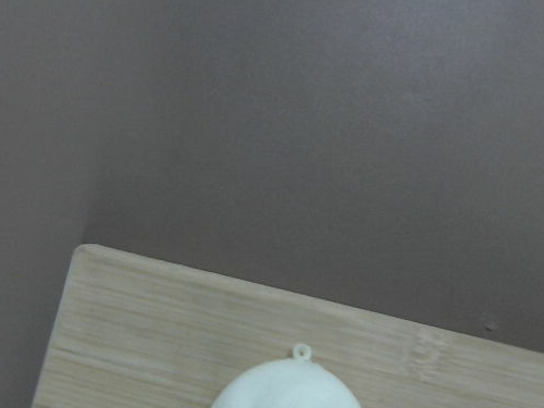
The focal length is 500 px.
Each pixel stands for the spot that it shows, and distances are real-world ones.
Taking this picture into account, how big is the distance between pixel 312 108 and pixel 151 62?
75 millimetres

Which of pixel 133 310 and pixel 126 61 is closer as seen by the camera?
pixel 133 310

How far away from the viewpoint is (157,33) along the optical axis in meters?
0.224

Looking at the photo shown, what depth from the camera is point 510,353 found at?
19.5cm

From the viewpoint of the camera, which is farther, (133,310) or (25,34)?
(25,34)

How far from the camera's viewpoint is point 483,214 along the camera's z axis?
0.709 ft

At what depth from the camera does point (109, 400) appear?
0.648 feet

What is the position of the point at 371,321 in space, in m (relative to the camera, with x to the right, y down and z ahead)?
(0.039, 0.046, 0.197)

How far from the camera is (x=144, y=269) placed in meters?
0.201

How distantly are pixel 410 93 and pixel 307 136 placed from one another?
0.049m

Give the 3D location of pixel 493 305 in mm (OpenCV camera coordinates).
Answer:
(93, 43, 213)

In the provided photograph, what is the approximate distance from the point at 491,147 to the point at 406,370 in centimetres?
10.1

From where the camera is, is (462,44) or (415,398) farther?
(462,44)

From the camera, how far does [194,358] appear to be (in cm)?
19.7

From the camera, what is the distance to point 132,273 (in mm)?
201

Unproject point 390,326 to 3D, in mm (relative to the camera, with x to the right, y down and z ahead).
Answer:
(46, 48, 197)

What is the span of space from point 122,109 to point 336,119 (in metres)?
0.095

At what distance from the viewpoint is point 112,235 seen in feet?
0.718

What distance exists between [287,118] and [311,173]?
27 mm

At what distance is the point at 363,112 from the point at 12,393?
0.632ft

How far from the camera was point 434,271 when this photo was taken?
8.46 inches
